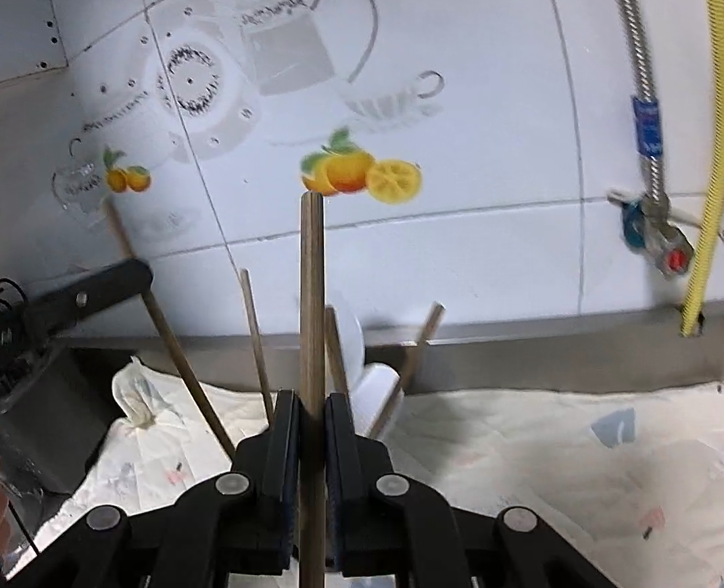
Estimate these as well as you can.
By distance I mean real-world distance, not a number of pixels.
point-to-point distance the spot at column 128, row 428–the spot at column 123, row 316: 16.0 cm
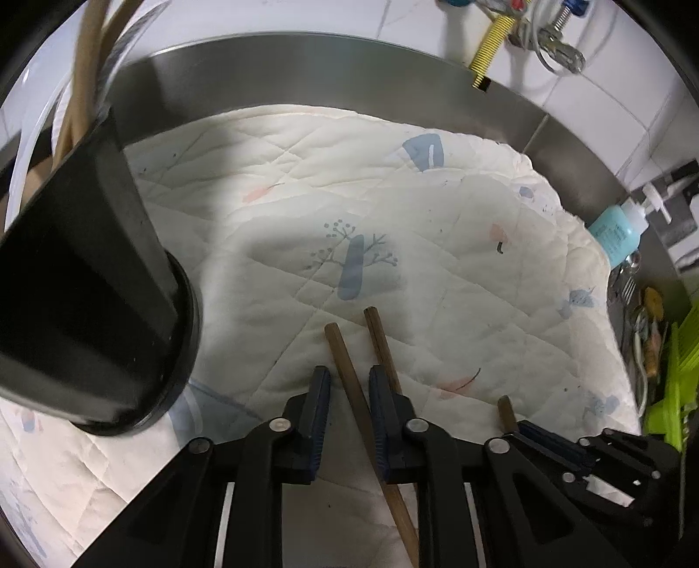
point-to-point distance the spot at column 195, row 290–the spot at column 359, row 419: 9.6 cm
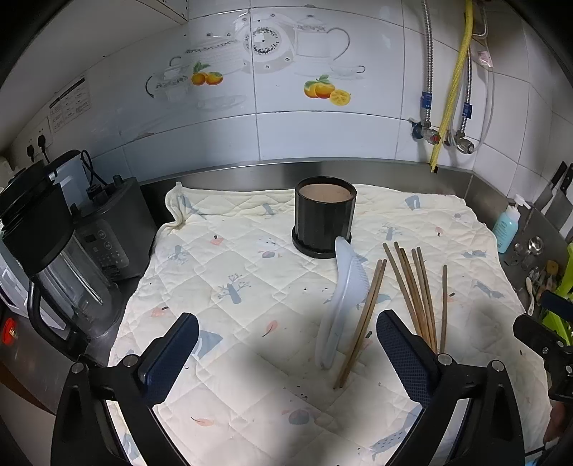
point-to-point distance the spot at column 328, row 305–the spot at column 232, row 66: 46.9 cm
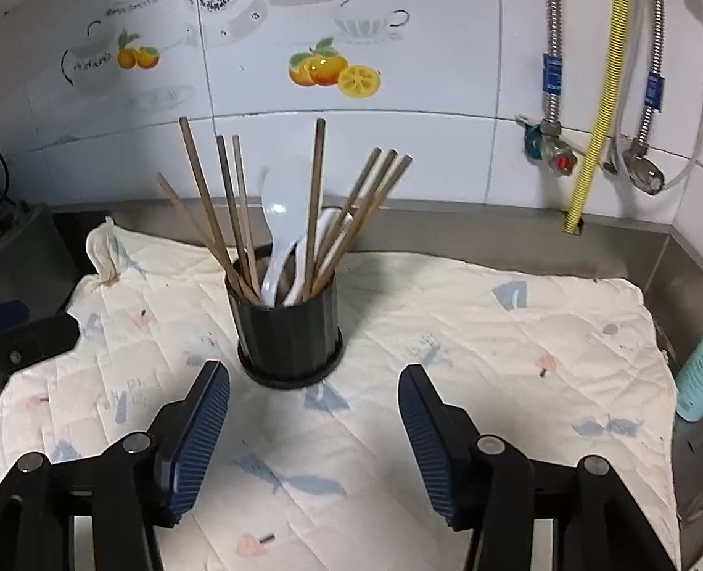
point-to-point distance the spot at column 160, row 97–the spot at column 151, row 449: 45.1 cm
